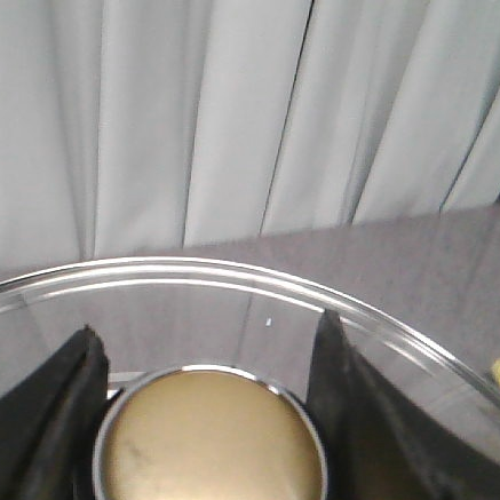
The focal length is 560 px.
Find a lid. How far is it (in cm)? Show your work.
Pixel: (205, 449)
Edge pixels: (94, 457), (323, 457)
Apparent size = 323 − 94 = 229 px
True size ≈ 3.8 cm
Distance from the camera = focal length × true size ÷ apparent size = 560 × 3.8 ÷ 229 = 9.3 cm
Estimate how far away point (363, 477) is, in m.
0.089
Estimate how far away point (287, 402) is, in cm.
10.3
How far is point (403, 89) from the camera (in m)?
0.585
